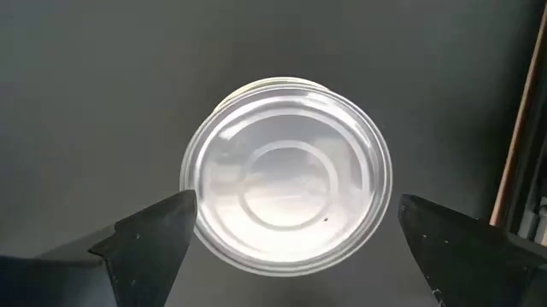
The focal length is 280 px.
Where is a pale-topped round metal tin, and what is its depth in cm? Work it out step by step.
Position in the image: (285, 170)
Opposite edges: (231, 262), (342, 96)
Size in the image = sqrt((342 - 231)**2 + (262 - 96)**2) = 200 px
Physical size ~ 8.4 cm
Depth = focal length * physical size / size in the image = 280 * 8.4 / 200 = 11.8 cm
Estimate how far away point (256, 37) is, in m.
0.163
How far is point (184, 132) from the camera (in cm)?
18.1
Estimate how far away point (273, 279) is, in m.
0.224
